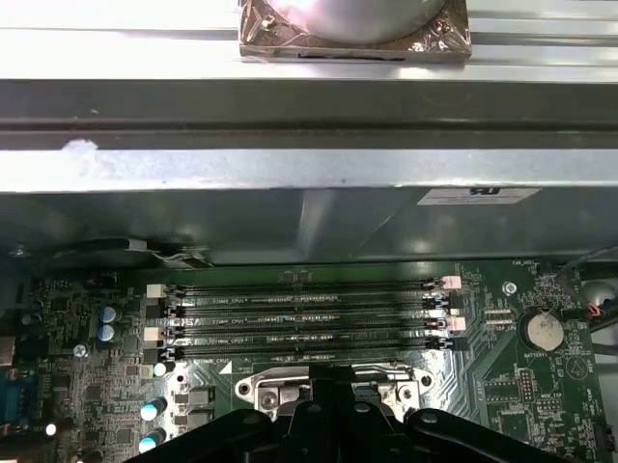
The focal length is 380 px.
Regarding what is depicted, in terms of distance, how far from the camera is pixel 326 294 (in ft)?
0.679

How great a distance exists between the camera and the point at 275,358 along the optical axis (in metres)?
0.200

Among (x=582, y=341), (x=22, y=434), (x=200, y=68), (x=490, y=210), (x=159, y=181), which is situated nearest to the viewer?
(x=159, y=181)

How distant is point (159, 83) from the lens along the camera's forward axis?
0.202 ft

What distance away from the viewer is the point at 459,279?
0.647 feet

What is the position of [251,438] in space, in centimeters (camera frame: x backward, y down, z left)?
(-10.1, 5.4, 1.5)

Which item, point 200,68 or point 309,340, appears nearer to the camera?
point 309,340

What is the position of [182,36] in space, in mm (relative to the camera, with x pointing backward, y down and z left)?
(-264, -140, 88)

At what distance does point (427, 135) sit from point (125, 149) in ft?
0.163

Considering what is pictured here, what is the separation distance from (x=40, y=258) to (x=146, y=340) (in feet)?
0.193

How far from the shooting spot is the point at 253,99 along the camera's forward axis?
62mm

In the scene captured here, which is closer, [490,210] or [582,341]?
[490,210]

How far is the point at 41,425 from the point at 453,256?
224 millimetres

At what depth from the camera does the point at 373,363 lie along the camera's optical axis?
0.201 meters

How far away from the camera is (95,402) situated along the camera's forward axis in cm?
19.1

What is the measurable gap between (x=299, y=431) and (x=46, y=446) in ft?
0.500

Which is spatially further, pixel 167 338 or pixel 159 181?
pixel 167 338

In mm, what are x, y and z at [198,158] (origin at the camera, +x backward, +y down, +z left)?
(-61, -12, 18)

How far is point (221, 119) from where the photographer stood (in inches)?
2.43

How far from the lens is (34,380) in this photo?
189 millimetres

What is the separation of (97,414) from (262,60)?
234 mm

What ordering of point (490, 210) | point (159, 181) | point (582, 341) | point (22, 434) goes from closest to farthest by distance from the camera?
1. point (159, 181)
2. point (490, 210)
3. point (22, 434)
4. point (582, 341)
